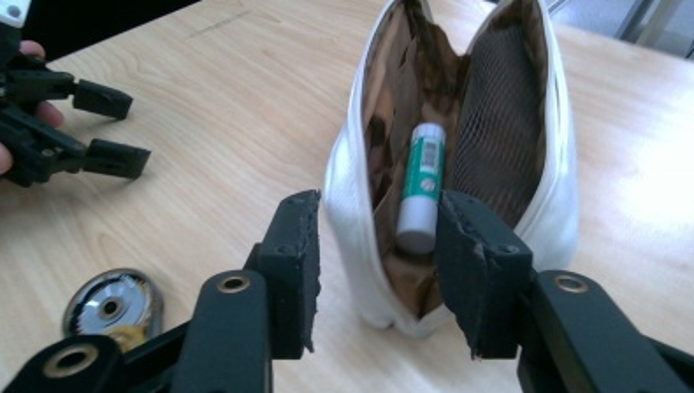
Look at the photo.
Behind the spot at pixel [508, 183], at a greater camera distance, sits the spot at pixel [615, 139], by 12 centimeters.
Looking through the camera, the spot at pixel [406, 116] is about 27 centimeters away.
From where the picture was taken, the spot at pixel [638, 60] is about 36 centimeters away.
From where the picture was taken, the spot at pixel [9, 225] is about 26 centimeters away.
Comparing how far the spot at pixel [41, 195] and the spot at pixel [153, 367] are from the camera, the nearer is the spot at pixel [153, 367].
